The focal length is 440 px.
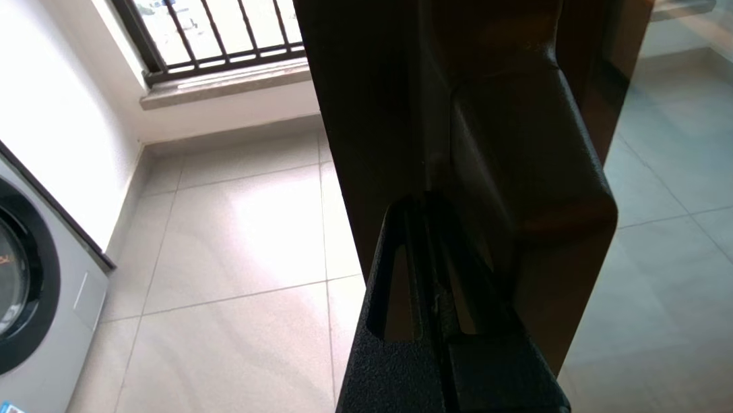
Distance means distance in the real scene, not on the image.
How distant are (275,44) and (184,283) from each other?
3.460 ft

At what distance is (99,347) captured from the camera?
4.493 feet

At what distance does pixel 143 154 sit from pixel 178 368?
42.58 inches

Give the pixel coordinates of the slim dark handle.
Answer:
(535, 179)

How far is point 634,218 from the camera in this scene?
1.386 metres

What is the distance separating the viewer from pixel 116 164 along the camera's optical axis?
5.894 ft

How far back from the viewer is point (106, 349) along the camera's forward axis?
136.1cm

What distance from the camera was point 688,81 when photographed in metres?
1.756

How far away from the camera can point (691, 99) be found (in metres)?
1.691

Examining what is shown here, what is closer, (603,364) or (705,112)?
(603,364)

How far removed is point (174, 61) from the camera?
1917mm

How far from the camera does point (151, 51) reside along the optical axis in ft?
6.184

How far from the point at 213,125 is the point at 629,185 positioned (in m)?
1.679

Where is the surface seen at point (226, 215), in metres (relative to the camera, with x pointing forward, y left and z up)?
(1.682, 0.534, -0.036)

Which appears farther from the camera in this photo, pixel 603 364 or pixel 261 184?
pixel 261 184

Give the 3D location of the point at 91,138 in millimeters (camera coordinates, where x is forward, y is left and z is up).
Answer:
(1684, 1037, 258)

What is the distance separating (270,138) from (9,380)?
4.003 ft
